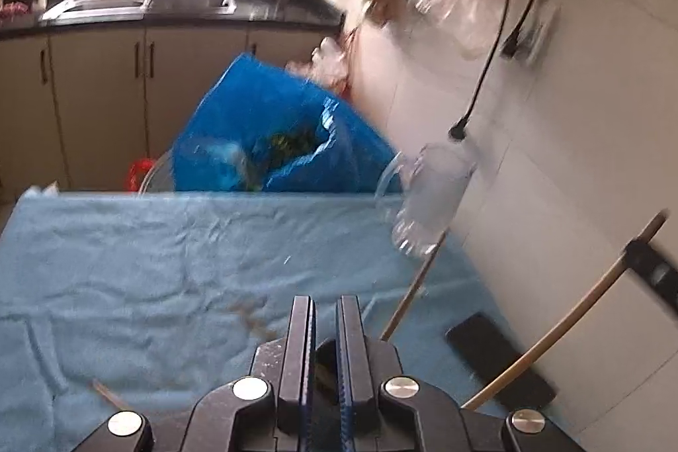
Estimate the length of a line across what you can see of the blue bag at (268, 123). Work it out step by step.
True size ~ 37.9 cm
Endpoints: (187, 122), (368, 125)
Size in the image = sqrt((368 - 187)**2 + (125 - 122)**2) = 181 px
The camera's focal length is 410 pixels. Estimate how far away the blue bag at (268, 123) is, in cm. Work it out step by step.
Depth = focal length * true size / size in the image = 410 * 37.9 / 181 = 85.9 cm
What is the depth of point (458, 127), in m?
0.75
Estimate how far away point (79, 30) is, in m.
1.13
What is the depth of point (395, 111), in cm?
105.4
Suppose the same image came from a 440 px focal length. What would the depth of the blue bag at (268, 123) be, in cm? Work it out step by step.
Depth = focal length * true size / size in the image = 440 * 37.9 / 181 = 92.1 cm
